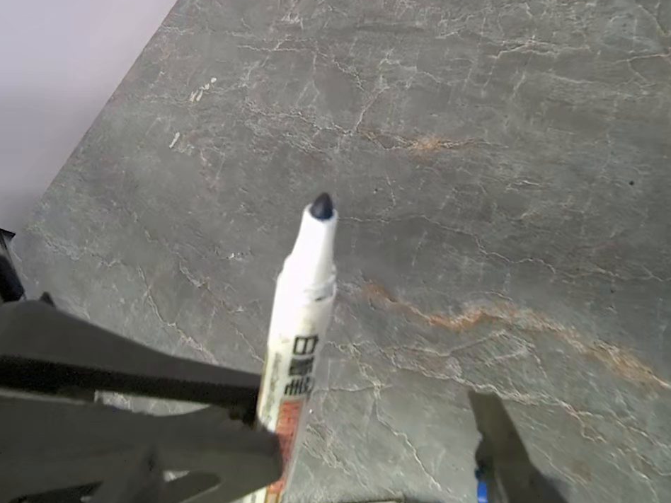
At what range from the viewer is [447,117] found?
0.318 m

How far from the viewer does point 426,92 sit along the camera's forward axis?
333 mm

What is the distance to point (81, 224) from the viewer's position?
50.7 centimetres

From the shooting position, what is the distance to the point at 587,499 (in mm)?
230

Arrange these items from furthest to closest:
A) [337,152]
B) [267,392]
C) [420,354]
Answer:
[337,152], [420,354], [267,392]

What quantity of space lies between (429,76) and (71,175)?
0.440 metres

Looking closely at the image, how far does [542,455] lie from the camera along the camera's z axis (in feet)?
0.796

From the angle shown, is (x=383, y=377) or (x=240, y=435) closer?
(x=240, y=435)

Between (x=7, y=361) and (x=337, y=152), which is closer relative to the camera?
(x=7, y=361)

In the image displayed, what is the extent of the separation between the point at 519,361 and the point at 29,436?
0.220m

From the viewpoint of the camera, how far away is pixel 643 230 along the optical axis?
245 mm

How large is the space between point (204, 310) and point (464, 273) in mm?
205

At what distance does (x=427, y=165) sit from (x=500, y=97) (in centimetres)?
6.1

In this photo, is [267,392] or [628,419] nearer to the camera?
[267,392]

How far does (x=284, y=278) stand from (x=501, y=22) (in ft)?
0.957

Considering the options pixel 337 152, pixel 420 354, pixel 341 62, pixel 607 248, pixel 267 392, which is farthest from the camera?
pixel 341 62

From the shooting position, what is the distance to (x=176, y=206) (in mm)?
435

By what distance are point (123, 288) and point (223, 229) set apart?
0.392 feet

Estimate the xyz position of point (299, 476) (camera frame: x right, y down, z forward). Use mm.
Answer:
(-22, 125, 302)

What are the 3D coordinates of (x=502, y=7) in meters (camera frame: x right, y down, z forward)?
(0.117, -0.161, 0.321)

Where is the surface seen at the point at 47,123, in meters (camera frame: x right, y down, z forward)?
(-0.355, -0.150, 0.565)

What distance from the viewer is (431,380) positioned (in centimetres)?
27.8

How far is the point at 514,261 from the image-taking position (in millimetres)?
272
